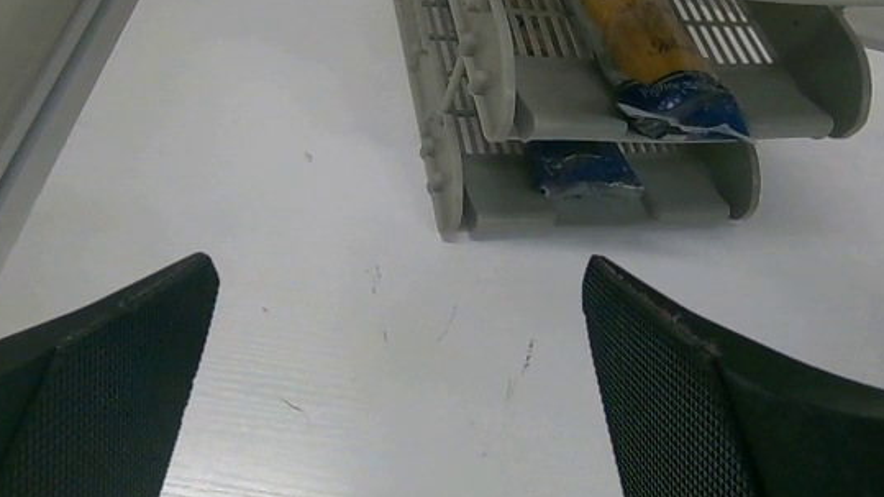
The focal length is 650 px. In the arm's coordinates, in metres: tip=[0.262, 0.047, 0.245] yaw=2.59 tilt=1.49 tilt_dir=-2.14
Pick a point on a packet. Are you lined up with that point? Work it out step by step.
Packet: pixel (573, 171)
Where the gripper would land, going straight down: (316, 475)
Error right in the image ≈ 0.150 m
Error up in the image ≈ 0.190 m
Image right, in the arm's axes = (cos(yaw), sin(yaw)) = (cos(2.59), sin(2.59)) = (-0.852, 0.524)
Image up, in the arm's axes = (-sin(yaw), cos(yaw)) = (-0.524, -0.852)
Move = error right × image right + error up × image up = 0.150 × (-0.852, 0.524) + 0.190 × (-0.524, -0.852) = (-0.227, -0.083) m
New position = tip + move = (0.262, 0.047) + (-0.227, -0.083) = (0.035, -0.036) m
Length of the move = √((-0.227)² + (-0.083)²) = 0.242 m
Lined up (within 0.02 m)? 0.242 ≥ 0.02, so no
